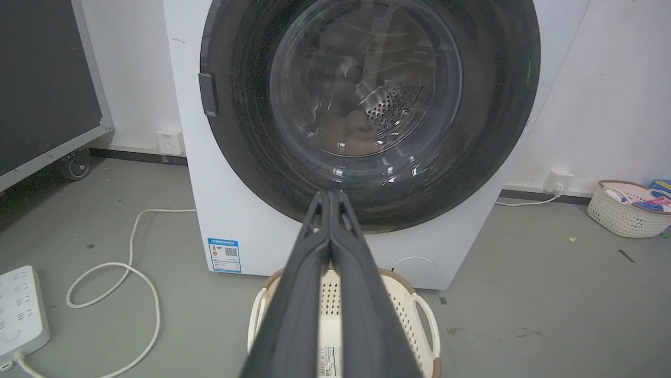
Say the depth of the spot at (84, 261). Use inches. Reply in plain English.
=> Looking through the camera, the spot at (84, 261) is about 25.7 in away.
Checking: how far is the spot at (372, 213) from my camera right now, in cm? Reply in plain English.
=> The spot at (372, 213) is at a depth of 48.3 cm.
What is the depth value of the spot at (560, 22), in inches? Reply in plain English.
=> In camera coordinates, the spot at (560, 22) has a depth of 14.0 in.
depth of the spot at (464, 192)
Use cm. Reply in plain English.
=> Looking through the camera, the spot at (464, 192) is about 44.7 cm away.
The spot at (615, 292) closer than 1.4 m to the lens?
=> yes
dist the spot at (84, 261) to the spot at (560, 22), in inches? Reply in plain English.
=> The actual distance between the spot at (84, 261) and the spot at (560, 22) is close to 44.8 in.
